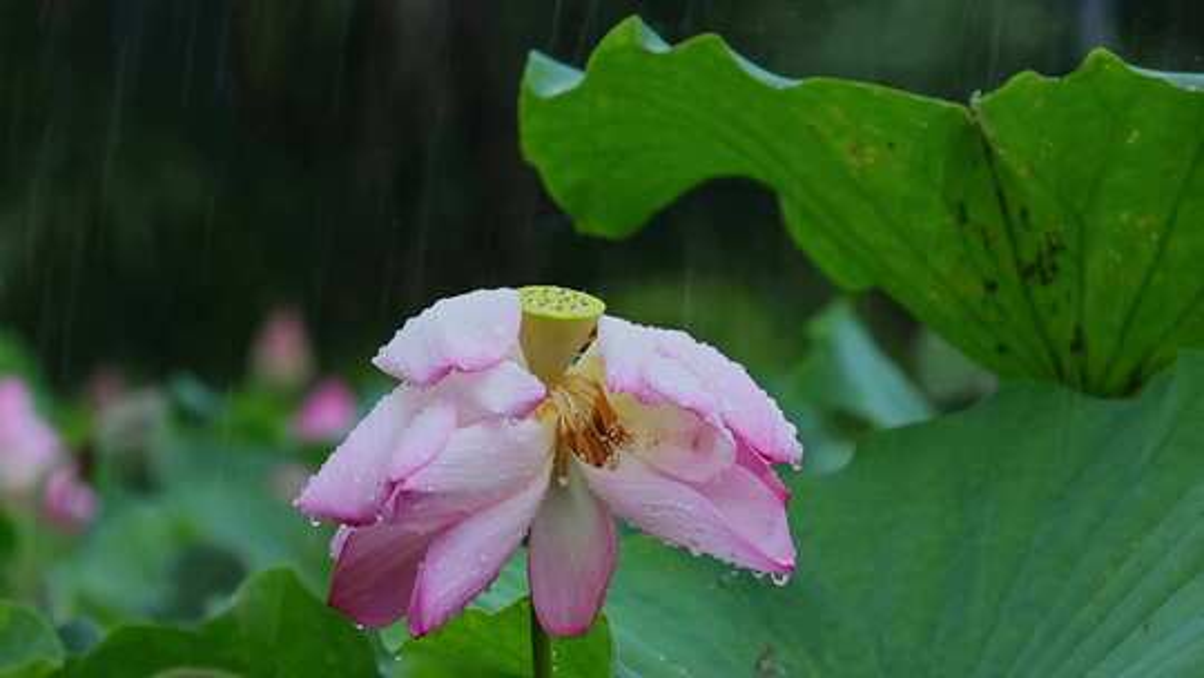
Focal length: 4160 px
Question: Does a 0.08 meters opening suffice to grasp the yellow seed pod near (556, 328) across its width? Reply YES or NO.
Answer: YES

